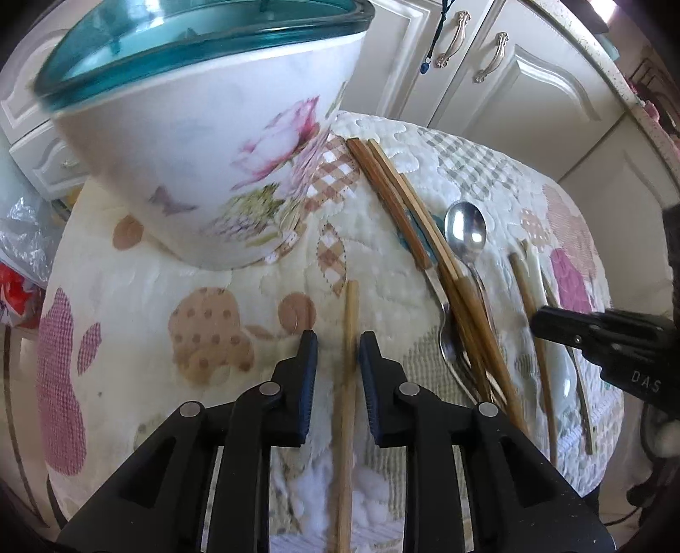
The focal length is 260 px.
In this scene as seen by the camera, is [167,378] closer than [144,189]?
No

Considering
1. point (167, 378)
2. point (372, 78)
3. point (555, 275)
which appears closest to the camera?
point (167, 378)

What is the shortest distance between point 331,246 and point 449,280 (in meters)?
0.08

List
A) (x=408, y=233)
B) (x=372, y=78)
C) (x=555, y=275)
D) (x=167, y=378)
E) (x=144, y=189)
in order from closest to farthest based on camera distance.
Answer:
(x=144, y=189)
(x=167, y=378)
(x=408, y=233)
(x=555, y=275)
(x=372, y=78)

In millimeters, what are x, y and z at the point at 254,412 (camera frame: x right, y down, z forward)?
(-23, 38, 65)

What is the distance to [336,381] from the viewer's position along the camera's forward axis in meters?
0.12

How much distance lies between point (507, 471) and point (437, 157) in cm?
22.7

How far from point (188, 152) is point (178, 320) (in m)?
0.10

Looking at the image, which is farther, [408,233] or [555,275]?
[555,275]

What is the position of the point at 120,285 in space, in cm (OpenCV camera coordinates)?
(-12.8, 0.4, 11.7)

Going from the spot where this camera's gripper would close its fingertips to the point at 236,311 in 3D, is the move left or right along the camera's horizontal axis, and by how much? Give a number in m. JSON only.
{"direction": "left", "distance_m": 0.051}

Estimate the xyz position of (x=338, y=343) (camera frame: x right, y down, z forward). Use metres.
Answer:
(0.001, 0.033, 0.130)

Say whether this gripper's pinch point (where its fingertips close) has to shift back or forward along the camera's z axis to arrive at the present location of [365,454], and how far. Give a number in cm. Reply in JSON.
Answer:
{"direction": "back", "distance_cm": 2.1}

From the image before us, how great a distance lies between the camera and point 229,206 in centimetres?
7.9

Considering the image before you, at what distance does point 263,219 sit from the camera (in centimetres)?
10.0

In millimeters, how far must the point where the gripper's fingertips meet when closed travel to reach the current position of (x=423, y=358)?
49

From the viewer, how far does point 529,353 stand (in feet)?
0.49

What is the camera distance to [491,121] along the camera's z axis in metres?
0.36

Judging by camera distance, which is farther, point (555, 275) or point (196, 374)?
point (555, 275)

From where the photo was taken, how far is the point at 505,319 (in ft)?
0.51

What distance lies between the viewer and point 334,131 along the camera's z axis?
190 mm

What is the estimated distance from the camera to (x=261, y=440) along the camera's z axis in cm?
5.6

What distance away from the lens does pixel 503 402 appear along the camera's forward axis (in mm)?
124

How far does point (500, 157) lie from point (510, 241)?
119 millimetres

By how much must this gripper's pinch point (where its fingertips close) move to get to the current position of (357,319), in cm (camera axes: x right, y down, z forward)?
(1.1, -1.3, 0.6)
